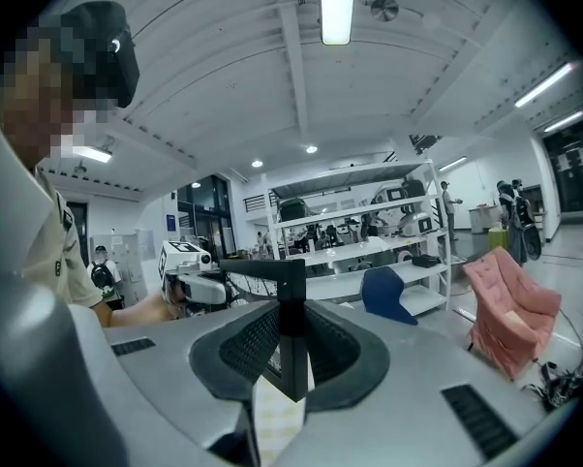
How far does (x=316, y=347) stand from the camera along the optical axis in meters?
0.095

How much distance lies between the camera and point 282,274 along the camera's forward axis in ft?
0.409

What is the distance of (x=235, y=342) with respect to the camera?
62 mm

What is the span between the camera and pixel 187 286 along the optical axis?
199 mm

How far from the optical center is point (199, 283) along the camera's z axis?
0.608 feet

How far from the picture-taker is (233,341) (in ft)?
0.200

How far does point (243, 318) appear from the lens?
79 millimetres

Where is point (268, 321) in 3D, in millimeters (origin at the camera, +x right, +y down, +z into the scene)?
(-17, 64, 98)

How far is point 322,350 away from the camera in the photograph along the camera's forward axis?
87 millimetres

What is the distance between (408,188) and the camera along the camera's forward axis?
1089mm

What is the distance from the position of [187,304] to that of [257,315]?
0.749 feet

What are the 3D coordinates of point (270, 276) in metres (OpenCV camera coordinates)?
(-0.019, 0.040, 0.131)

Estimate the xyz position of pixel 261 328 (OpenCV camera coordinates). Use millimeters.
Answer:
(-20, 65, 89)
